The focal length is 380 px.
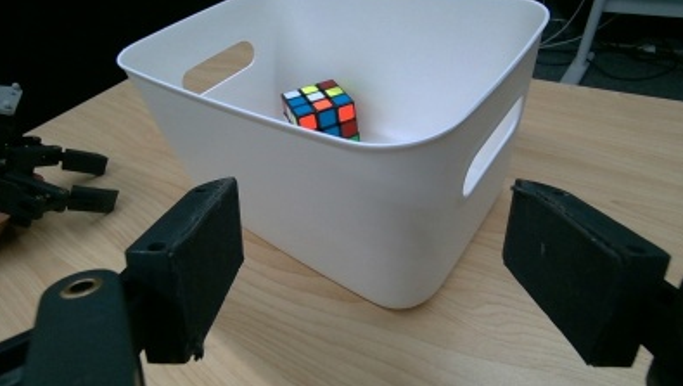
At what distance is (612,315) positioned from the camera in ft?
0.220

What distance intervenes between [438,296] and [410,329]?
0.103ft

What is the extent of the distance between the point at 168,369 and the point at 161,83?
185 mm

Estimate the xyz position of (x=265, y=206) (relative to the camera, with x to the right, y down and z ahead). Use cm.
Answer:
(-5.1, 0.9, 25.1)

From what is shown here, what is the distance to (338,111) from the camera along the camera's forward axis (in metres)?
0.343

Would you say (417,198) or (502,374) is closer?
(417,198)

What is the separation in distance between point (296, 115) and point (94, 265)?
0.722 ft

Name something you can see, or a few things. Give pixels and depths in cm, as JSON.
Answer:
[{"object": "puzzle cube", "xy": [322, 108], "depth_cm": 33.8}, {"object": "white bin", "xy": [357, 196], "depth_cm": 17.7}]

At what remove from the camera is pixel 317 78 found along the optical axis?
0.392 metres

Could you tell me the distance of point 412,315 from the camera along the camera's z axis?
253 mm

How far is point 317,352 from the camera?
0.802ft

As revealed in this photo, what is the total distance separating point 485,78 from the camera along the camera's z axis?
0.948 feet

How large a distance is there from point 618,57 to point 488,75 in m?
1.875

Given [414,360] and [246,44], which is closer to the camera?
[414,360]

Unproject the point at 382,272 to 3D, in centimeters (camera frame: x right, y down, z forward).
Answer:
(2.4, 4.6, 21.7)

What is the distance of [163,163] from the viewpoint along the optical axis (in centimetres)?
42.3

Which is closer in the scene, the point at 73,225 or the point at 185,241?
the point at 185,241

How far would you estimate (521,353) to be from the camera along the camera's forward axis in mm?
226
